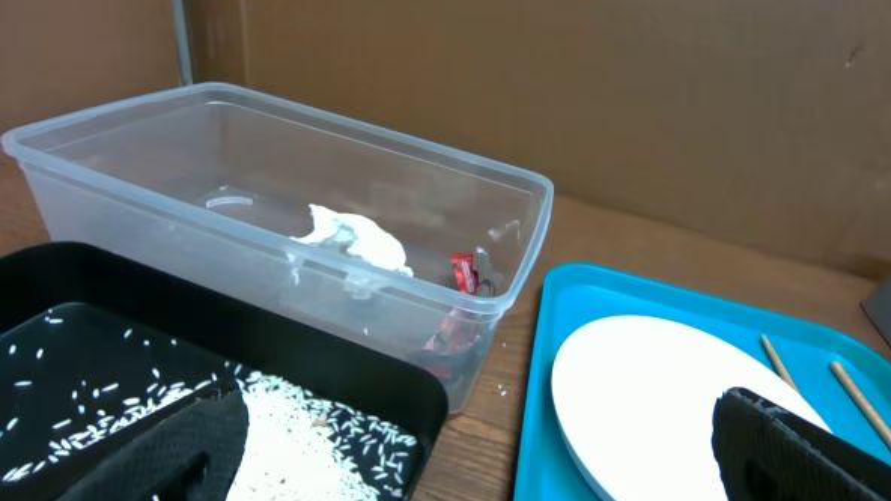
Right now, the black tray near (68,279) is 33.0 cm from the gripper tips.
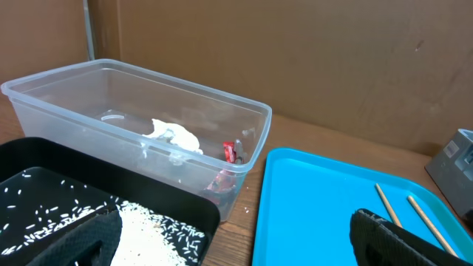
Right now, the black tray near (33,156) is 33.0 cm from the gripper tips.
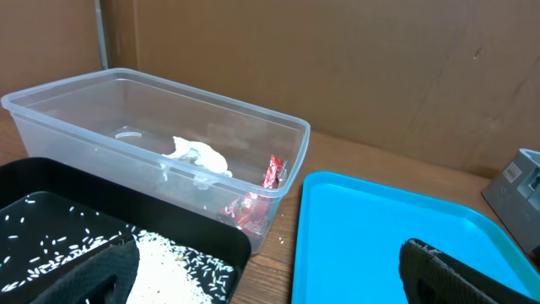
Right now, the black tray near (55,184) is 31.9 cm from the gripper tips.
